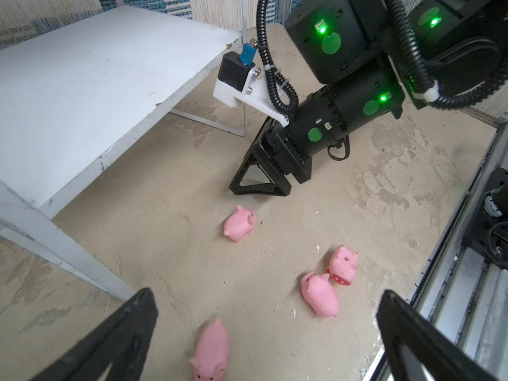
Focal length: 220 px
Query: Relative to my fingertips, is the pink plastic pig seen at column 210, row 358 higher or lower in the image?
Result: lower
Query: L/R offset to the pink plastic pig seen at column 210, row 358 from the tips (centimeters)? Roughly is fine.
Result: 5 left
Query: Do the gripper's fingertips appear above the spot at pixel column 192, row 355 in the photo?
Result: yes
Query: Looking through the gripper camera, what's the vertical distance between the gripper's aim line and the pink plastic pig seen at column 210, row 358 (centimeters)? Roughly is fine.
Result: 14 down
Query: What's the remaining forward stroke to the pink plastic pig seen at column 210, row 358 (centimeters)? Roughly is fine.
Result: 5
